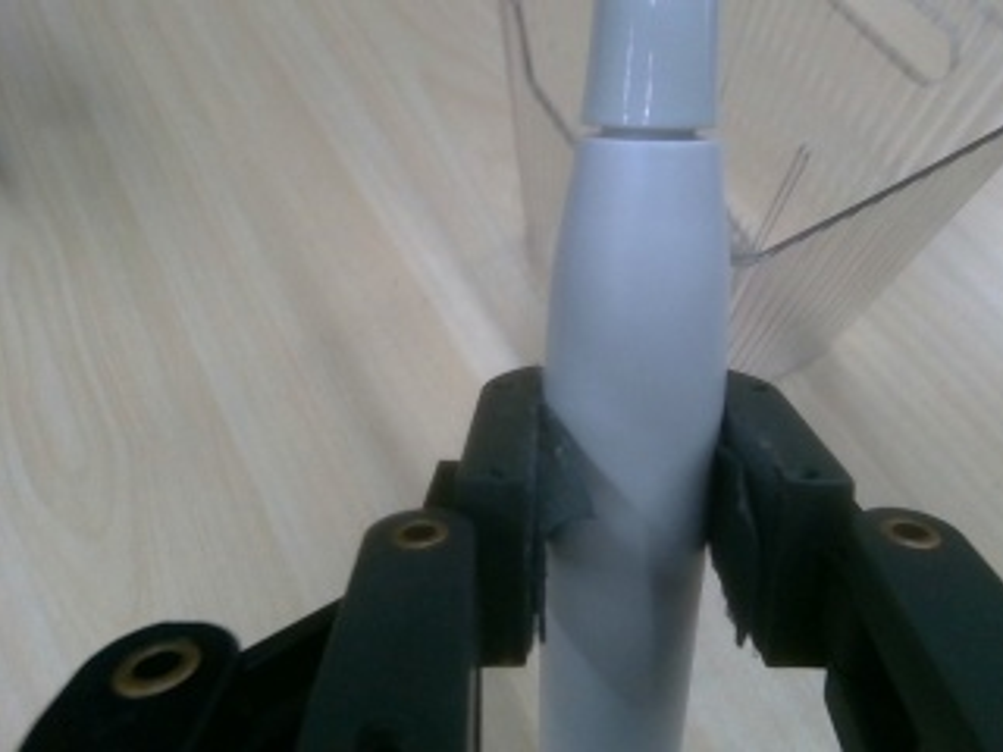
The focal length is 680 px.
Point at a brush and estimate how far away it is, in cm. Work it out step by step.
Location: (634, 330)
Edge pixels: (543, 371), (725, 380)
Span in the image = sqrt((725 - 543)^2 + (380 - 371)^2) = 182 px
Real span: about 2.4 cm
Depth = focal length * real span / span in the image = 680 * 2.4 / 182 = 9.0 cm
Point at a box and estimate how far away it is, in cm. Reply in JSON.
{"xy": [869, 173], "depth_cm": 20.3}
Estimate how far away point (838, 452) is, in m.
0.231
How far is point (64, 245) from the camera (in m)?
0.259
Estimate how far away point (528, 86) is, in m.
0.181
